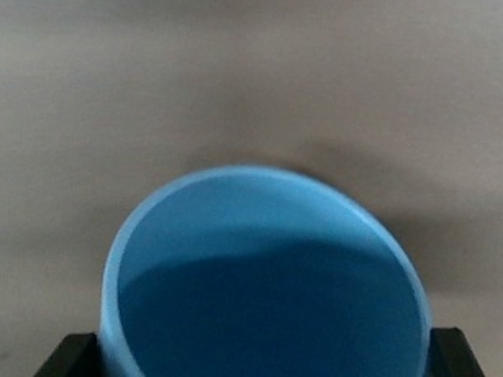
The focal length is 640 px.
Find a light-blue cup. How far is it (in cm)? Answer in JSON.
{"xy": [264, 327], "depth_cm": 19.8}
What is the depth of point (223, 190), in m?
0.173
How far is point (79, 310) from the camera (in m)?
0.222
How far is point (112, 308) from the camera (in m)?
0.134
